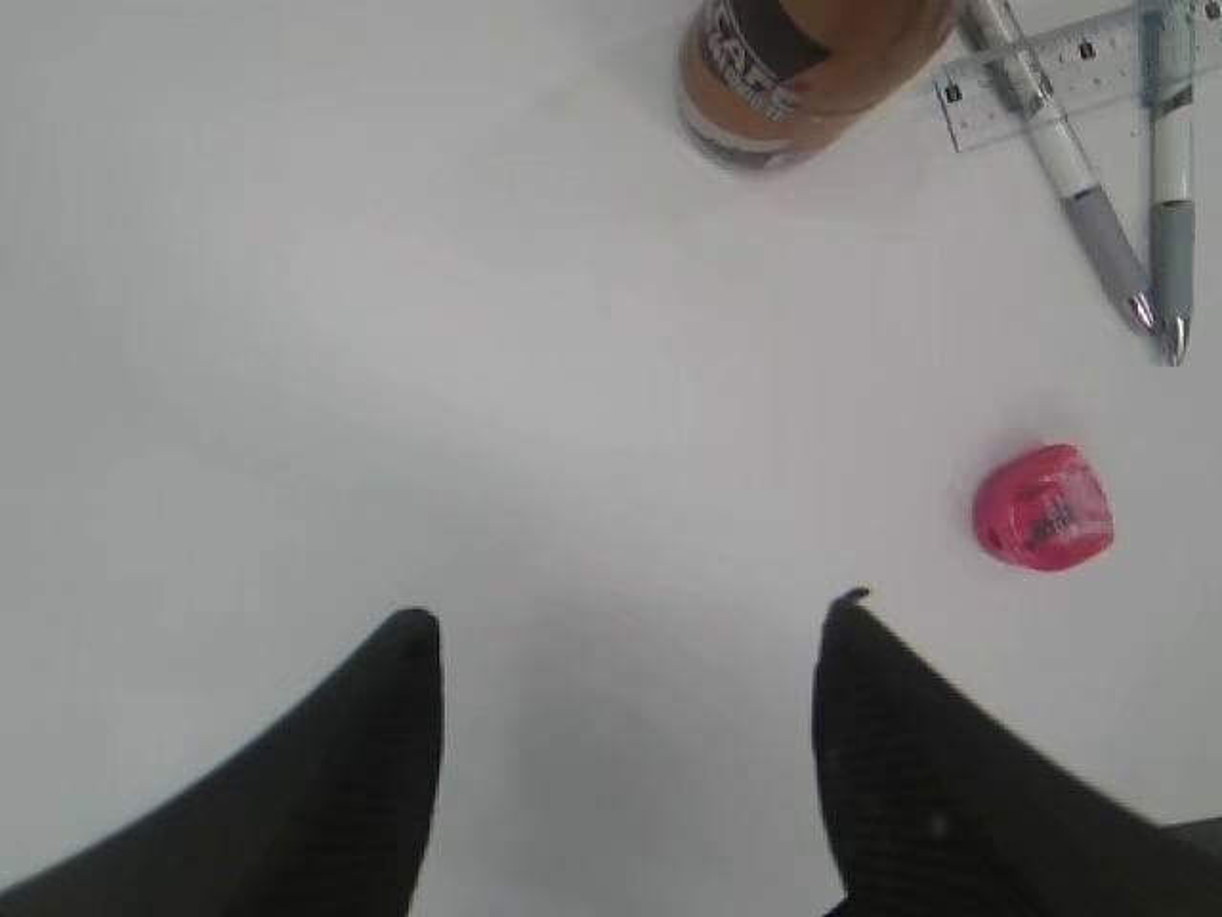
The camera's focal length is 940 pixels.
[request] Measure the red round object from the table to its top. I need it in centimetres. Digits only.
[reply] 1.8
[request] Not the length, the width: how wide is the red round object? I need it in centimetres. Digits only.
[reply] 4.1
